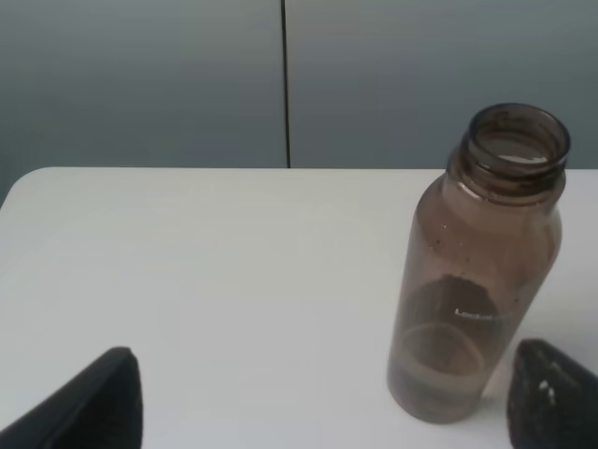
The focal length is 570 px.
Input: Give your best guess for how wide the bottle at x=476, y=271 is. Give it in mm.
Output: Close to 63 mm.
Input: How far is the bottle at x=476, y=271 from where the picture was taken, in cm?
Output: 24.9 cm.
